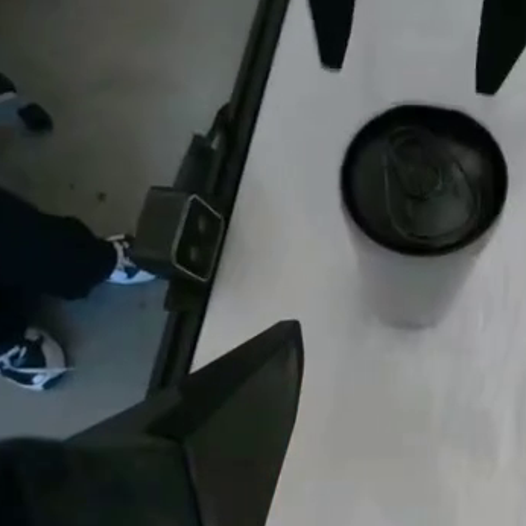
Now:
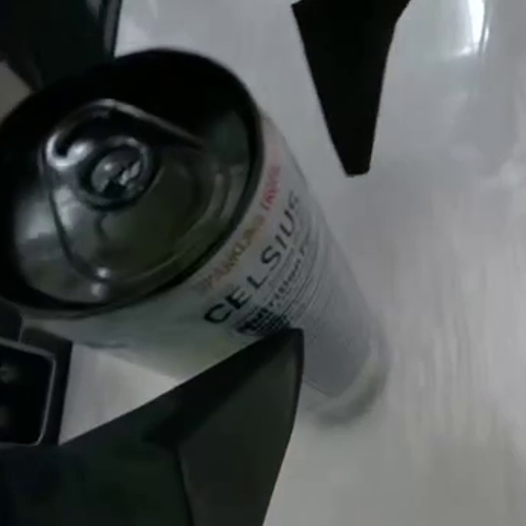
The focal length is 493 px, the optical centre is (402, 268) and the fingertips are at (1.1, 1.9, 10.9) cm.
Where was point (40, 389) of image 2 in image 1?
[213, 240]
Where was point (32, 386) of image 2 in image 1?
[211, 238]
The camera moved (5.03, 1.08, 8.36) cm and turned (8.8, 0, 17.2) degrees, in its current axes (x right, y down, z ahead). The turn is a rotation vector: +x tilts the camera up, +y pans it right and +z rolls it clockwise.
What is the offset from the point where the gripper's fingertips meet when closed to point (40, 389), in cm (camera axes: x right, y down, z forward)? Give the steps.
Match in image 1: (213, 240)
Lens distortion: small
Without the rotation = (213, 240) rotated by (-8.8, 0, -17.2) degrees = (222, 373)
Parallax in x = 222 - 40 = 182 px
Pixels from centre = 222 - 402 = -180 px
Depth = (focal length * move right - pixels from centre * move ahead) / parallax = (493 * 5.03 - (-180) * 8.36) / 182 = (2479.79 - (-1504.8)) / 182 = 3984.59 / 182 = 21.9 cm
Right of the camera ≈ -16.3 cm
Down from the camera ≈ 5.5 cm
From the fingertips = (right, down, depth) - fingertips = (-16.3, 5.5, 21.9) - (1.1, 1.9, 10.9) = (-17.4, 3.6, 11.0) cm
Between the fingers? no
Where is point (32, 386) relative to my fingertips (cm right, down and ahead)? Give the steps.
Match in image 1: (211, 238)
Lens distortion: small
Without the rotation = (211, 238) rotated by (-8.8, 0, -17.2) degrees = (220, 371)
Parallax in x = 220 - 32 = 188 px
Pixels from centre = 220 - 402 = -182 px
Depth = (focal length * move right - pixels from centre * move ahead) / parallax = (493 * 5.03 - (-182) * 8.36) / 188 = (2479.79 - (-1521.52)) / 188 = 4001.31 / 188 = 21.3 cm
Right of the camera ≈ -16.2 cm
Down from the camera ≈ 5.2 cm
From the fingertips = (right, down, depth) - fingertips = (-16.2, 5.2, 21.3) - (1.1, 1.9, 10.9) = (-17.3, 3.3, 10.4) cm
Between the fingers? no
